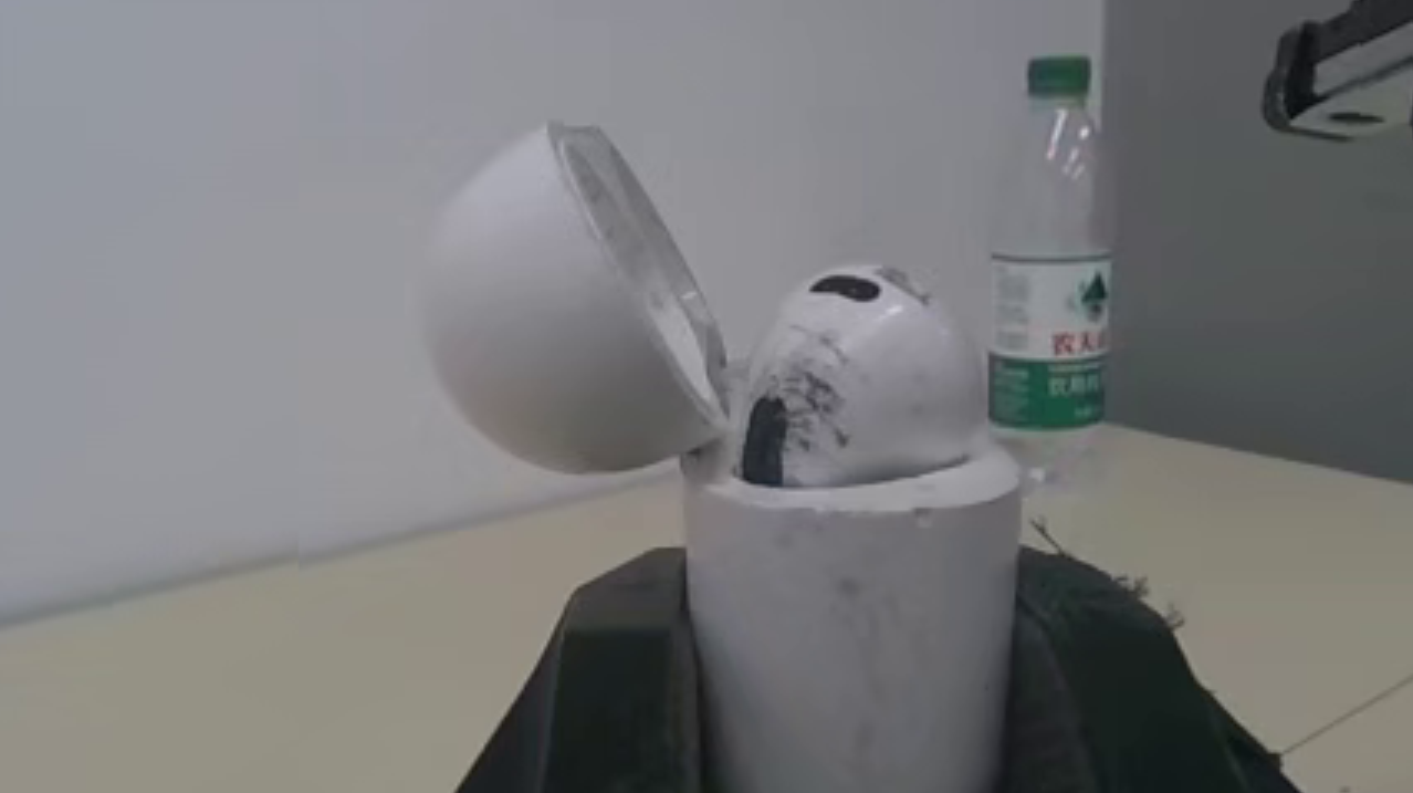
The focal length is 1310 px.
Operator: Looking at this photo, what's the depth of the white earbud case (millimetres)? Reply in plain English.
Robot: The white earbud case appears at a camera distance of 75 mm.
Operator: For a 39 mm opening, is the lid narrow enough?
Robot: yes
Operator: If you measured straight from the lid to the white earbud case with a ruler, what would you get (millimetres)? Reply in plain English.
Robot: The estimated distance from the white earbud case to the lid is 27 mm.
Operator: What depth would a depth sensor at the camera report for the lid (millimetres)? Reply in plain English.
Robot: In this image, the depth of the lid is roughly 74 mm.
